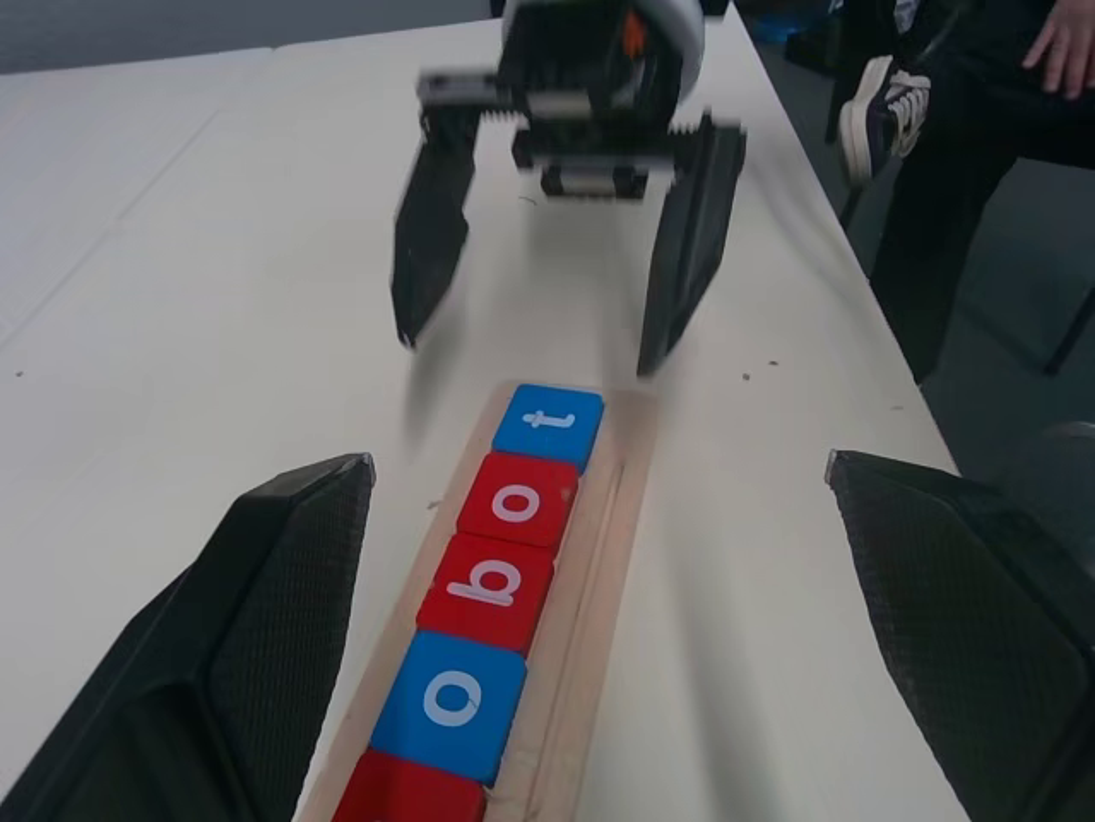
Set the gripper width for the red letter block near <491, 583>: how wide is it? Report lengths in centimetres. Round it. Digits only. 3
How wide does the blue block near <454, 697> measure? Report lengths in centimetres. Round it. Digits only. 3
Work out how far the red letter block near <491, 583> is from the blue block near <454, 697>. Report lengths in centimetres. Round it. Digits only. 3
At what distance from the camera does the blue block near <454, 697> appear? Report lengths in centimetres. Round it. Digits only. 16
How far into the scene is the red letter block near <491, 583>, counting from the camera? Report lengths in centimetres. Round it. Digits only. 18
